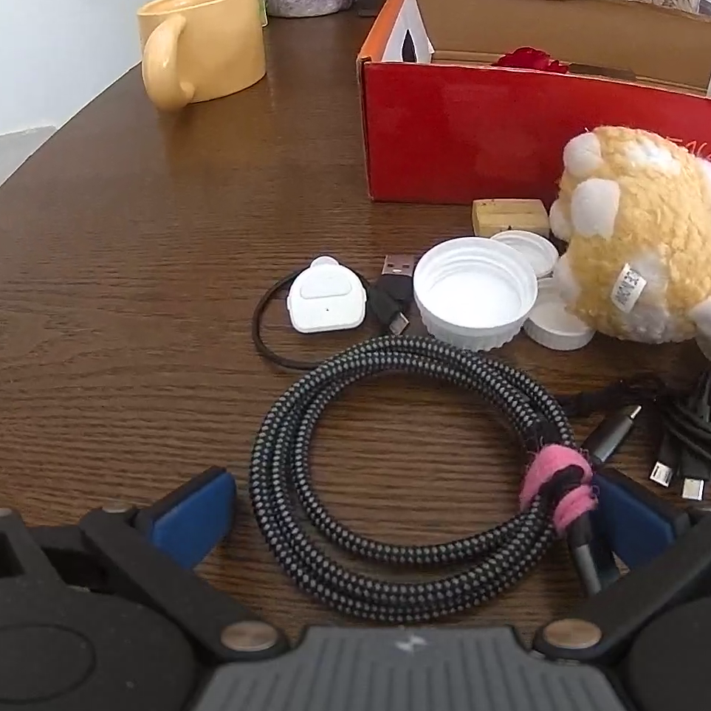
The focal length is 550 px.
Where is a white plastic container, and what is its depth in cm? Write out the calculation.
Location: (475, 288)
Edges: (414, 271), (529, 311)
Size in the image = sqrt((529 - 414)^2 + (311 - 271)^2) = 122 px
Actual size ≈ 4.0 cm
Distance = focal length * actual size / size in the image = 550 * 4.0 / 122 = 18.0 cm
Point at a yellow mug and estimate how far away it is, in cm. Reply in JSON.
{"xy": [204, 35], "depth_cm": 32.2}
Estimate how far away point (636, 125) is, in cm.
21.0
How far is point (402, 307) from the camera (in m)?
0.197
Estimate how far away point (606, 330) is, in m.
0.170
